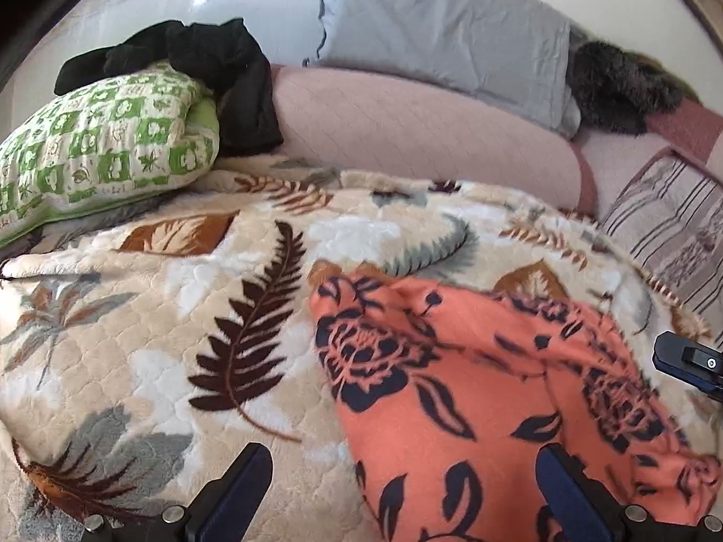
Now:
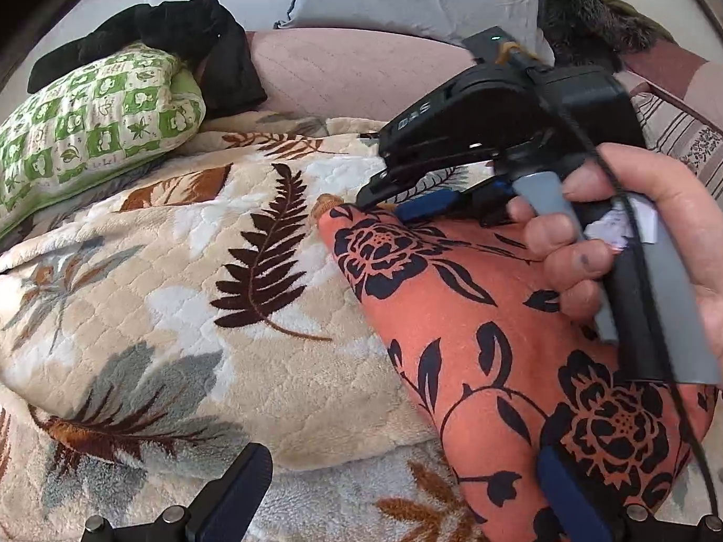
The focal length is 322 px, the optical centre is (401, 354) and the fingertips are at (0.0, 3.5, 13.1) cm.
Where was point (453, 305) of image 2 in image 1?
[427, 437]
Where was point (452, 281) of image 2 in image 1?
[431, 407]
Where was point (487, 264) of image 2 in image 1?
[476, 383]
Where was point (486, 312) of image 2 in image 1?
[462, 449]
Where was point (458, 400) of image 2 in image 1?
out of view
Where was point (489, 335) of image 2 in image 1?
[460, 477]
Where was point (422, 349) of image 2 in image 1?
[386, 480]
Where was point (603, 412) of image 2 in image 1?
out of view
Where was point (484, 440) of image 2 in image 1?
out of view
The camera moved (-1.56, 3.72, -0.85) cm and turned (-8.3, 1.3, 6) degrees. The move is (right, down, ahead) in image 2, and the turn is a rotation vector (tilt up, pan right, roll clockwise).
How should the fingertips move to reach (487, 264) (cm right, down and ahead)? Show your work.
Same point in image 1: (476, 383)
Lens distortion: too large to triangulate
Depth by eye ~ 15.8 cm
Right of the camera ~ 4.4 cm
Down from the camera ~ -4.7 cm
From the fingertips = (right, down, depth) - fingertips = (4.4, -4.7, 15.8) - (0.0, 3.5, 13.1) = (4.4, -8.2, 2.7) cm
Would closing now pinch that exact spot? no
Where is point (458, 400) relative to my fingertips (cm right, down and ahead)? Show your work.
Same point in image 1: out of view, so can't triangulate
Depth by eye ~ 12.4 cm
Right of the camera = (x - centre x) * depth / focal length = (458 - 401) * 12.4 / 322 = 2.2 cm
Down from the camera = (y - centre y) * depth / focal length = (400 - 354) * 12.4 / 322 = 1.8 cm
From the fingertips = (right, down, depth) - fingertips = (2.2, 1.8, 12.4) - (0.0, 3.5, 13.1) = (2.2, -1.7, -0.7) cm
Would closing now pinch that exact spot? maybe
